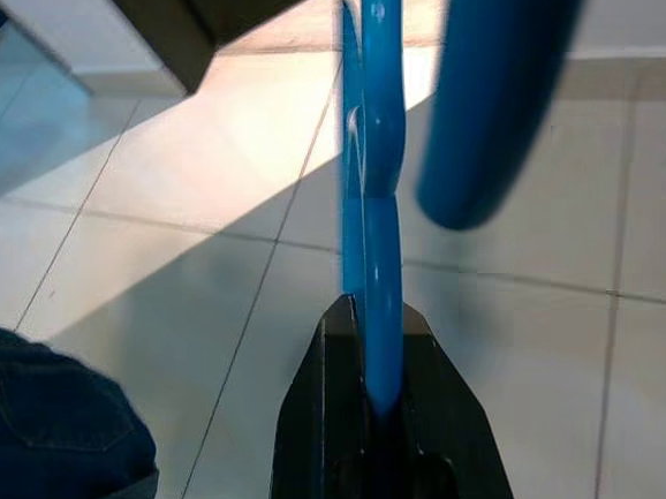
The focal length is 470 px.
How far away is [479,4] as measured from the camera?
0.209 ft

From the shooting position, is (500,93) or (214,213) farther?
(214,213)

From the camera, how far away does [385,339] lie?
0.229 feet

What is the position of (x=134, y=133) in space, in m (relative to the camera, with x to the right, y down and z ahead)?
(-0.478, -0.279, 1.117)

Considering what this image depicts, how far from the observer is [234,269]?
0.890 meters

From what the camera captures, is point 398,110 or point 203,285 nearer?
point 398,110

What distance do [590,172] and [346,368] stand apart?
85.3 centimetres

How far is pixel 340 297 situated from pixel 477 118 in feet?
0.141

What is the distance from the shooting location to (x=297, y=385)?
73 mm

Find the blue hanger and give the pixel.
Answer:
[373,197]

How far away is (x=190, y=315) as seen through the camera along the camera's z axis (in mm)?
885

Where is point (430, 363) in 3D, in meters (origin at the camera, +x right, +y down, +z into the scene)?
(0.016, 0.018, 0.075)

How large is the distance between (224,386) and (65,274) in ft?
1.584

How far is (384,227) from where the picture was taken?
74 millimetres

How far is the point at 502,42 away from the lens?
6.8 cm

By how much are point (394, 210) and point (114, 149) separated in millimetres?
1193

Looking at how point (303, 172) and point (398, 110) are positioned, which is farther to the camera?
point (303, 172)

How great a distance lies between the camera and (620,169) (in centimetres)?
78.2
